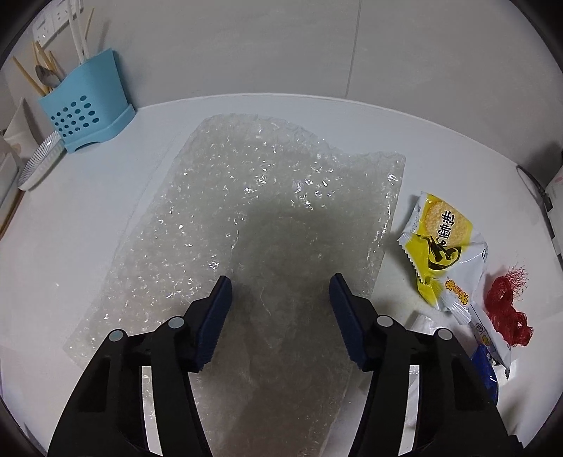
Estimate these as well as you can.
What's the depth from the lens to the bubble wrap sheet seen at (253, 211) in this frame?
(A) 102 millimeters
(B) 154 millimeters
B
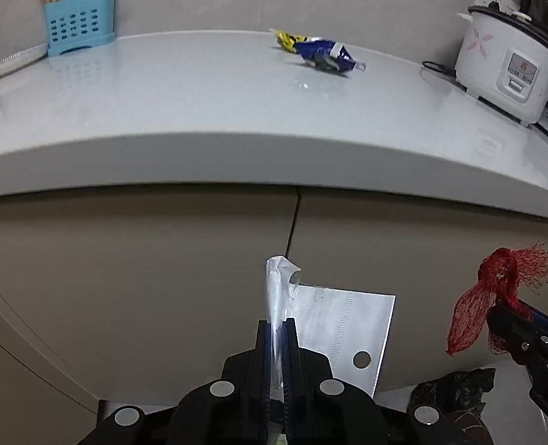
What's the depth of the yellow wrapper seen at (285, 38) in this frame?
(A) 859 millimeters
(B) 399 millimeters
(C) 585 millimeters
B
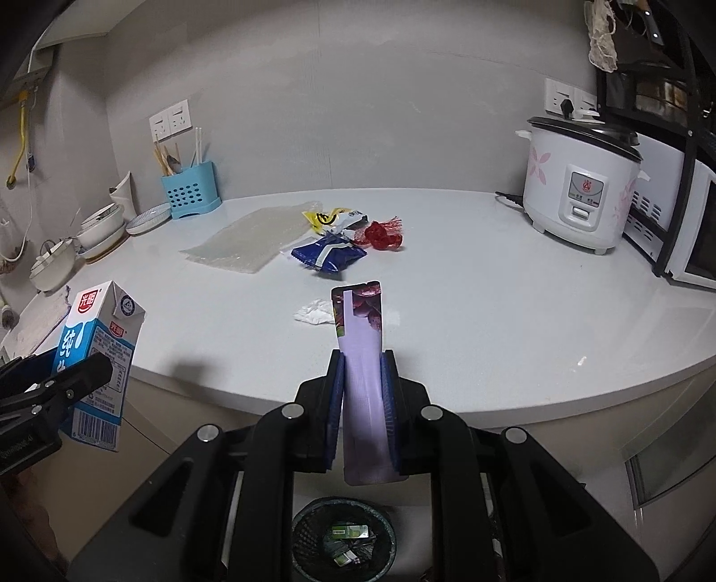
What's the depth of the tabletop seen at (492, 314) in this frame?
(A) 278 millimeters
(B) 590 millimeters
A
